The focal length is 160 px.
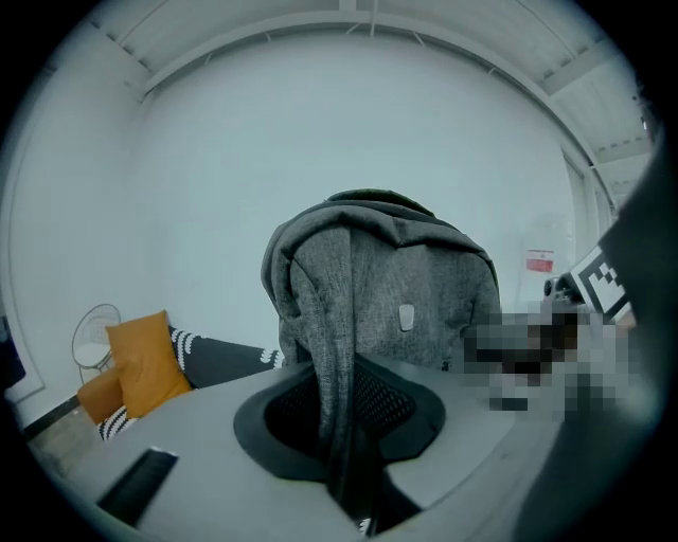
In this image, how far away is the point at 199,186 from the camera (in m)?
0.570

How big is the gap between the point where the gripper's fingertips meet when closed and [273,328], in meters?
0.643

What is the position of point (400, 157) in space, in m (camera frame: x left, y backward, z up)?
(-0.257, -0.566, 0.484)

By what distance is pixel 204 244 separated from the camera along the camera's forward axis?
602 millimetres

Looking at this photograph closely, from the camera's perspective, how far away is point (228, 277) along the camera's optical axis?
0.620 meters

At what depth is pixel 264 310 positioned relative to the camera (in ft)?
2.090

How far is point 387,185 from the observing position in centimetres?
58.2

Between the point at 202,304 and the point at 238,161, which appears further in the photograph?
the point at 202,304

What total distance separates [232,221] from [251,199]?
12.7 cm

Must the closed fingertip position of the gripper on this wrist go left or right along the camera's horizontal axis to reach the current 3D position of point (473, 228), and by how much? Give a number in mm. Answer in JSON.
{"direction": "right", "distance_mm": 598}

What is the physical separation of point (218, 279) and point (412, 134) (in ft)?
3.588

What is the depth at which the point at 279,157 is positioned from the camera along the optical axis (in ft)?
1.858

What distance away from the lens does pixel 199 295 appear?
2.066ft

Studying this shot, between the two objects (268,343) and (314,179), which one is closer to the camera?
(314,179)

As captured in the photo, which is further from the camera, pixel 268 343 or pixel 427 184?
pixel 268 343

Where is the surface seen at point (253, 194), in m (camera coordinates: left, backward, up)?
(0.360, -0.583, 0.324)

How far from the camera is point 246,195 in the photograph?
583mm

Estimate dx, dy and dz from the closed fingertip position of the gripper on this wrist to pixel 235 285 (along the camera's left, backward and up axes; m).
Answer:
(0.463, -0.514, -0.007)

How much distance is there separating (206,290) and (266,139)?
2.466ft

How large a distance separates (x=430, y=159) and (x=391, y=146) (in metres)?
0.184

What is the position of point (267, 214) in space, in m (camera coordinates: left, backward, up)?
(0.293, -0.594, 0.232)

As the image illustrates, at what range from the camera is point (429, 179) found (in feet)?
1.883

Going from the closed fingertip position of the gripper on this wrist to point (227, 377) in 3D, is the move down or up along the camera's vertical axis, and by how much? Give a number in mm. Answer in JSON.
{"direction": "down", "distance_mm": 445}

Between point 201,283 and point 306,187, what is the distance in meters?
0.655

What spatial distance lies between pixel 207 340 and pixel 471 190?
1.483 m
